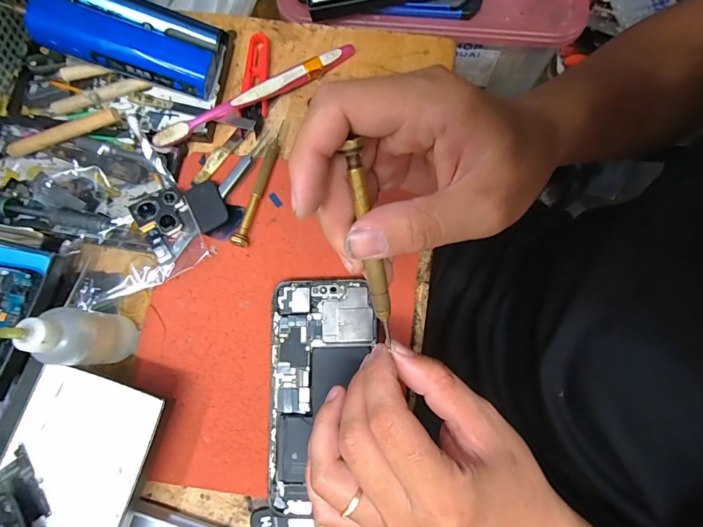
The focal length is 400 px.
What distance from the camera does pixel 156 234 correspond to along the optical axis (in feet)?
1.021

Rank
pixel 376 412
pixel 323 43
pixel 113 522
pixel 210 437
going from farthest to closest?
pixel 323 43 > pixel 210 437 > pixel 113 522 > pixel 376 412

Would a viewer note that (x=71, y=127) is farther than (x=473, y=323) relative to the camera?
No

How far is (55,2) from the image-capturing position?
30.3cm

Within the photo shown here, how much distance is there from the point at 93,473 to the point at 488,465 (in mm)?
244

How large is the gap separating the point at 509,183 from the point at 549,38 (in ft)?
1.034

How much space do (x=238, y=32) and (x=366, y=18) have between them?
12.6 cm

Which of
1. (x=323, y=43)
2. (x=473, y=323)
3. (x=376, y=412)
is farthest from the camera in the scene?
(x=473, y=323)

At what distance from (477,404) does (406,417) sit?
0.164 ft

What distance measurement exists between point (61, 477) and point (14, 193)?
8.93 inches

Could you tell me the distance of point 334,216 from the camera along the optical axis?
0.180 m

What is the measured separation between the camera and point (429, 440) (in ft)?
0.614

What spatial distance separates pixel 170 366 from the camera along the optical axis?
0.301m

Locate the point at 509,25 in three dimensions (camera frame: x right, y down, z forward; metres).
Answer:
(0.155, -0.234, 0.398)

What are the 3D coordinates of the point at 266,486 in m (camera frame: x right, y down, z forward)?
(-0.058, 0.154, 0.279)

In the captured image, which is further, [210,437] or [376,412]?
[210,437]

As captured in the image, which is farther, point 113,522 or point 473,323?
point 473,323

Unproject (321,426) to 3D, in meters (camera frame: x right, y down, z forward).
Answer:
(-0.016, 0.089, 0.220)

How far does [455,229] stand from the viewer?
0.171m

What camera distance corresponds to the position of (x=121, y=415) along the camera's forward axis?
10.36 inches

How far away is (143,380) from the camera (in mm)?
300

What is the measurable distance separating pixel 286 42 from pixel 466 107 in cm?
27.6

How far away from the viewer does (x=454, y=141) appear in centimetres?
16.5
